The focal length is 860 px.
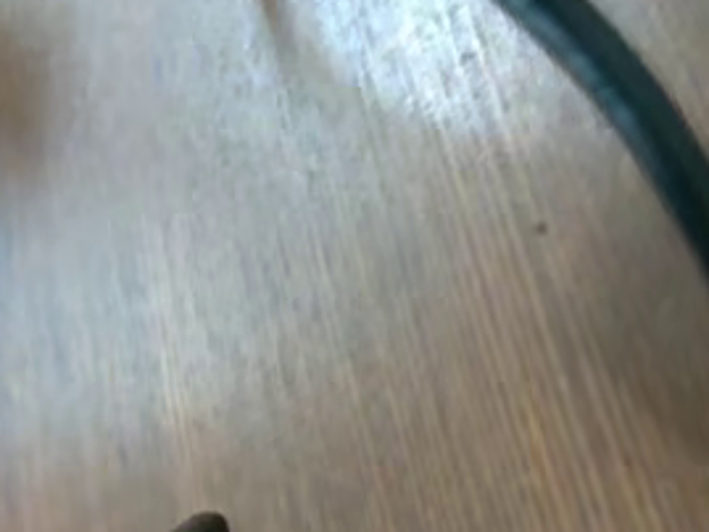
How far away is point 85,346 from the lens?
0.236 meters

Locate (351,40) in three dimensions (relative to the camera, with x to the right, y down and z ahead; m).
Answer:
(0.000, -0.044, 0.169)

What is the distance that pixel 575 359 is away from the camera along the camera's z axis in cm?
12.1

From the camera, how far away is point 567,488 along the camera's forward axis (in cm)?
12.0

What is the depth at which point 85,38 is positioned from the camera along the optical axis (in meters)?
0.259

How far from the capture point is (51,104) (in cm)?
27.0

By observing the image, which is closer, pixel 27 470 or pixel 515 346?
pixel 515 346

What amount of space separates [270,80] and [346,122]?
2.9 centimetres

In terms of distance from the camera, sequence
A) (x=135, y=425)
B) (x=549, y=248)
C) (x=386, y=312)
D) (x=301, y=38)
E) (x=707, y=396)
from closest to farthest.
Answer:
(x=707, y=396) < (x=549, y=248) < (x=386, y=312) < (x=301, y=38) < (x=135, y=425)

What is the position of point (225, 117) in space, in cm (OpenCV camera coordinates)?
(-2.8, -3.3, 20.0)

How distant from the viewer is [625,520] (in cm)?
11.2

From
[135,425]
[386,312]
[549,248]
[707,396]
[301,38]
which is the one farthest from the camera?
[135,425]

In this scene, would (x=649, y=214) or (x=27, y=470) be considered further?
(x=27, y=470)

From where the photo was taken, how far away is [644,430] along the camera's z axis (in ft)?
0.366

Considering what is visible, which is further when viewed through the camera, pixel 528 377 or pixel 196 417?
pixel 196 417

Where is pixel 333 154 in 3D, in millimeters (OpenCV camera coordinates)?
(-3, -22, 169)

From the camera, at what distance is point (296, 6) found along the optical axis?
18.4 cm

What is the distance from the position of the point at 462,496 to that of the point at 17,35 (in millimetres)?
232

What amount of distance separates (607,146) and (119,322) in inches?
5.60

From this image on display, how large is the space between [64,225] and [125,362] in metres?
0.054

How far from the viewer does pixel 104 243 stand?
0.773 ft

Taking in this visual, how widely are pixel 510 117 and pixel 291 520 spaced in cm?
8.6
